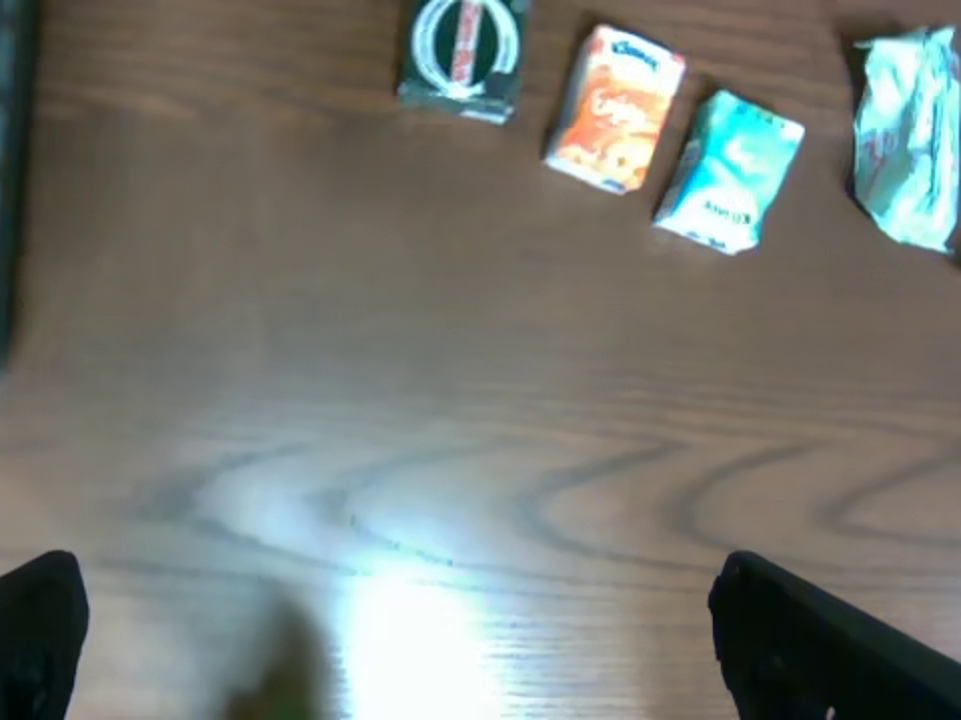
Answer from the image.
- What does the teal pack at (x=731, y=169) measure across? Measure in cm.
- About 5.5 centimetres
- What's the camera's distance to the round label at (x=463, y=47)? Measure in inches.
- About 13.3 inches
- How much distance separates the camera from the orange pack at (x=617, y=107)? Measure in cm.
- About 34.1 centimetres
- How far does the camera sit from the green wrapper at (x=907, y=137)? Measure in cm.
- About 35.0 centimetres
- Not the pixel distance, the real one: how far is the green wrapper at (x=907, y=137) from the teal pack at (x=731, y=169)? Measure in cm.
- About 10.2 centimetres
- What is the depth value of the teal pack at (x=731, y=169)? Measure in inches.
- About 13.5 inches
